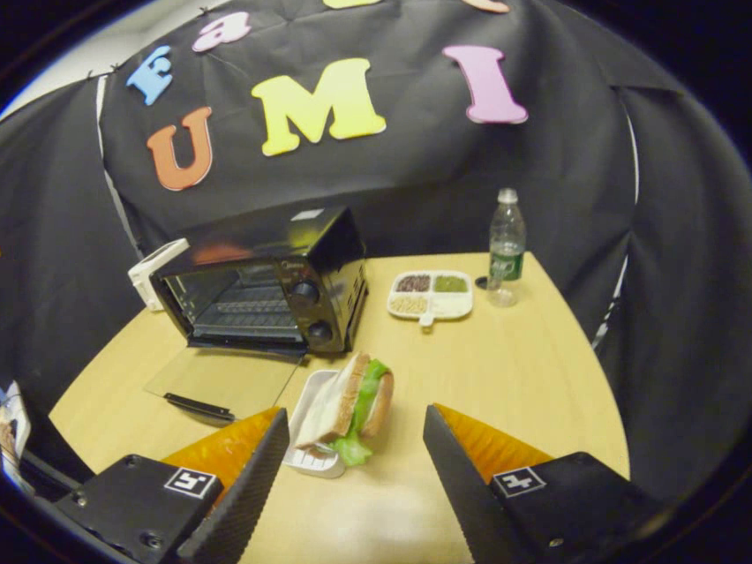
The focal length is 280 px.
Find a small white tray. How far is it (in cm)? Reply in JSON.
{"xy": [447, 304], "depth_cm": 49.7}
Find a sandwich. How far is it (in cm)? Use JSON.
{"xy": [349, 406], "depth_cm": 21.9}
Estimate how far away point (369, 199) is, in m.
0.688
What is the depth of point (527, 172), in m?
0.545
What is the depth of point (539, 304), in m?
0.445
